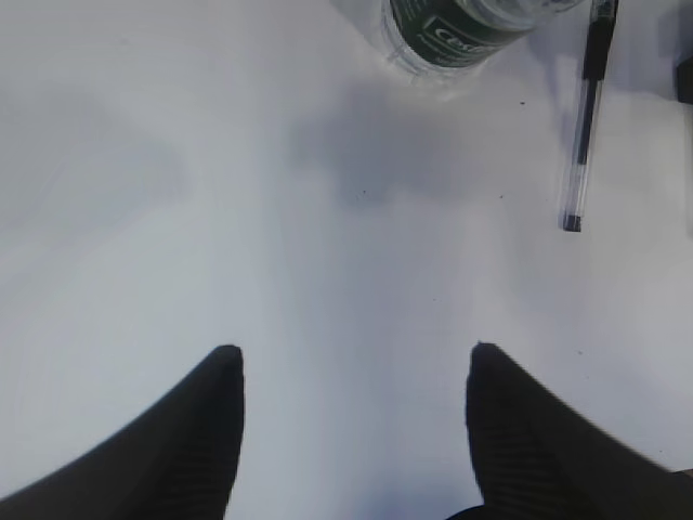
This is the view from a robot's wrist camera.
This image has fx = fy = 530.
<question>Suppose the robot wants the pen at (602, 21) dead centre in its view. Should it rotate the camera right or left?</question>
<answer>Right</answer>
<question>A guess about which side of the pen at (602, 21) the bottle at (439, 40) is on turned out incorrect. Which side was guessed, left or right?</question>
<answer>Right</answer>
